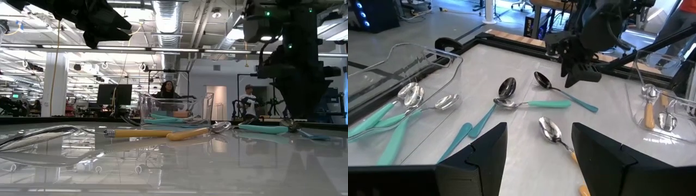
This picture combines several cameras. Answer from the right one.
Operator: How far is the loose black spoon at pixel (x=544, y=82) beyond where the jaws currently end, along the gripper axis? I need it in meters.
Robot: That'd be 0.387 m.
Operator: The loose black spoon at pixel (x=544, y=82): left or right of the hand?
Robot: The answer is right.
